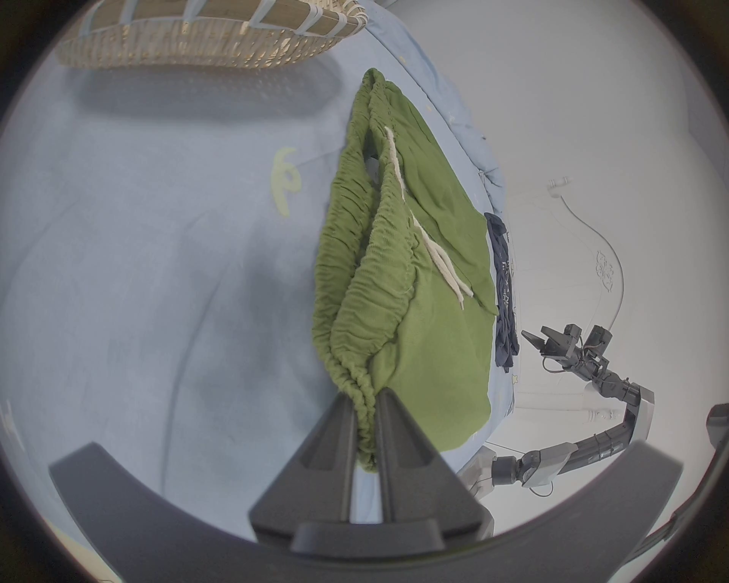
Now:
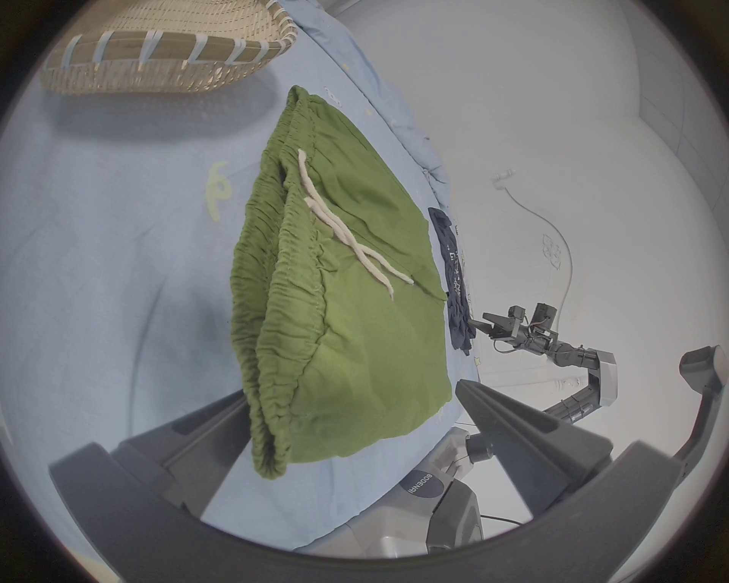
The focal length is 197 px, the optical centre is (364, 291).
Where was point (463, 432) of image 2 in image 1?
[490, 453]
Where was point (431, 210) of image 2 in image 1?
[487, 215]
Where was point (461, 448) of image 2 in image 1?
[486, 469]
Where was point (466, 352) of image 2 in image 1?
[506, 369]
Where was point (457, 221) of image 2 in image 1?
[509, 227]
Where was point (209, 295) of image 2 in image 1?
[272, 303]
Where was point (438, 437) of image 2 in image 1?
[471, 454]
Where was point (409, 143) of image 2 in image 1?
[467, 143]
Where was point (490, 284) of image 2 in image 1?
[538, 298]
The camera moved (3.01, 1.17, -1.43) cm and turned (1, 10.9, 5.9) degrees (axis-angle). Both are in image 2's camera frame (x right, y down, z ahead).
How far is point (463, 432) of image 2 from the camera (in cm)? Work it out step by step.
Match in image 1: (490, 453)
Lens distortion: too large to triangulate
Depth ≈ 46.0 cm
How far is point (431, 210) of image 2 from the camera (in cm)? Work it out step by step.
Match in image 1: (487, 215)
Lens distortion: too large to triangulate
Depth ≈ 65.5 cm
